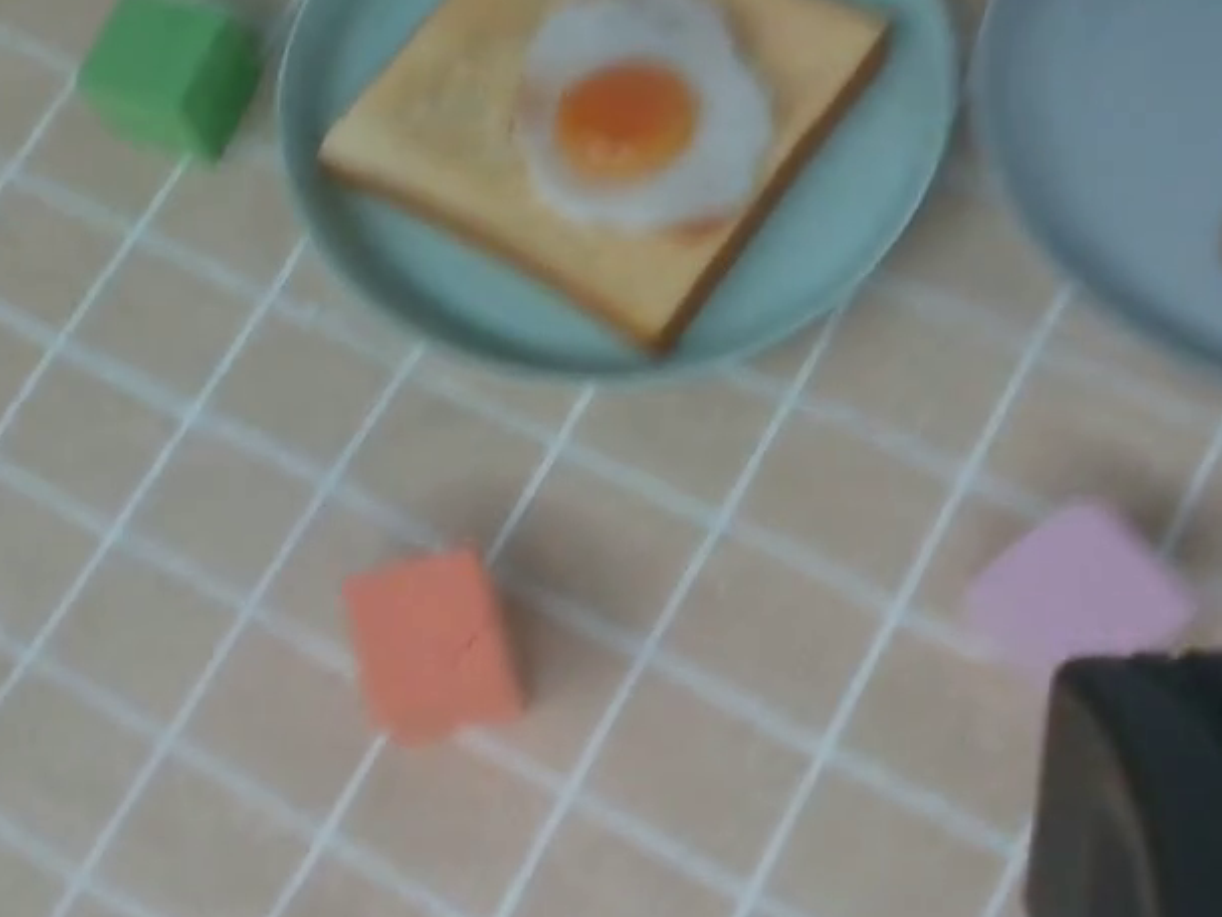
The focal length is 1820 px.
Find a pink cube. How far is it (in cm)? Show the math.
Position in the image: (1080, 596)
Opposite edges: (1018, 666), (1143, 541)
Span in the image = √((1143 - 1018)² + (666 - 541)²) = 177 px
Real span ≈ 4.0 cm
Depth = focal length × real span / span in the image = 1820 × 4.0 / 177 = 41.1 cm
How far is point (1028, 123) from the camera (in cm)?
48.7
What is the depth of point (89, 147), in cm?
54.9
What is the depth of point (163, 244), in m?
0.530
